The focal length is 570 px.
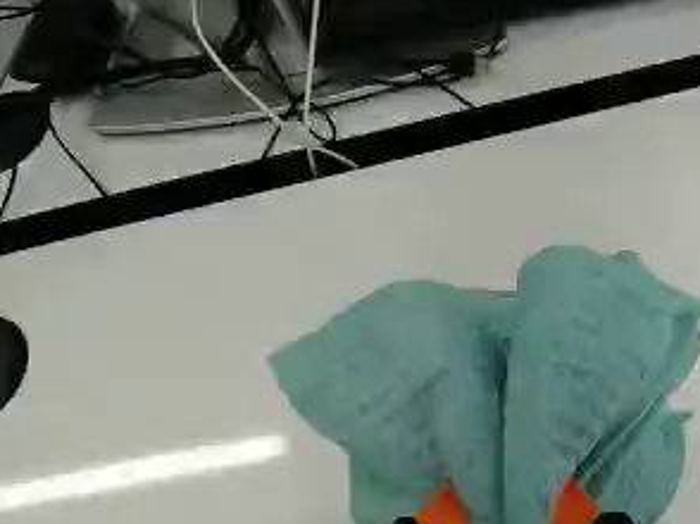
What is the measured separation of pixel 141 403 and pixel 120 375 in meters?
0.030

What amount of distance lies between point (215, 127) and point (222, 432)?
0.255 meters

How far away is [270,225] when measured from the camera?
46.6cm

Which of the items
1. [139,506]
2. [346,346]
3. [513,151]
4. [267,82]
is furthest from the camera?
[267,82]

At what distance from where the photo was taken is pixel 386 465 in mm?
149

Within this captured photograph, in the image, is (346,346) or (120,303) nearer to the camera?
(346,346)

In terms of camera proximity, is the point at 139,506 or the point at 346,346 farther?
the point at 139,506

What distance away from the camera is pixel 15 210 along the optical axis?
1.777 ft

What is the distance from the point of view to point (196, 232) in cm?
48.3

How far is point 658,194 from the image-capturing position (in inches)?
14.90

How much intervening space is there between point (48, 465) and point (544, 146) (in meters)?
0.403

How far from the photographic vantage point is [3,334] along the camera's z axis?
0.483 metres

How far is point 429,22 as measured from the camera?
49.0 cm

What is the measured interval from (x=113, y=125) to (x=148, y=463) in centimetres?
28.4

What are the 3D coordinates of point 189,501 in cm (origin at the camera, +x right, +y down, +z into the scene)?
(-9.9, 14.8, 36.5)

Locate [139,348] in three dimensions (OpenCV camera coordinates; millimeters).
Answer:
(-141, 64, 440)

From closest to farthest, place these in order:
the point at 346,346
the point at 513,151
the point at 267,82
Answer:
the point at 346,346 → the point at 513,151 → the point at 267,82

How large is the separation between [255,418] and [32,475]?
0.151 metres

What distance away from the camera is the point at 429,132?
1.561 ft

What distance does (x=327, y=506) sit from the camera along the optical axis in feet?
1.094

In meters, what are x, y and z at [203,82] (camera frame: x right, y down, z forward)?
(-0.108, -0.135, 0.545)

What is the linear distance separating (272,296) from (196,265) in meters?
0.068

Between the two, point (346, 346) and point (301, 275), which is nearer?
point (346, 346)
